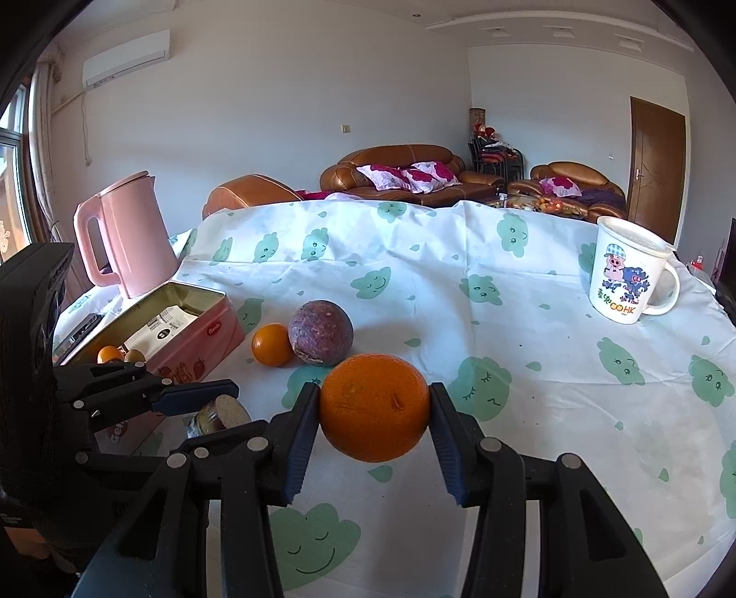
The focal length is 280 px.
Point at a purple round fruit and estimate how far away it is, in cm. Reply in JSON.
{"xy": [320, 330], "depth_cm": 19.6}
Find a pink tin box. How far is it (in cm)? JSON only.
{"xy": [192, 353], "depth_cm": 20.2}
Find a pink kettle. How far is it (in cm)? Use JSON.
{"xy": [144, 256], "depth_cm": 37.4}
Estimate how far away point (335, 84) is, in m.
2.169
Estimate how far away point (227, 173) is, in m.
1.988
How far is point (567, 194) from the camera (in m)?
2.406
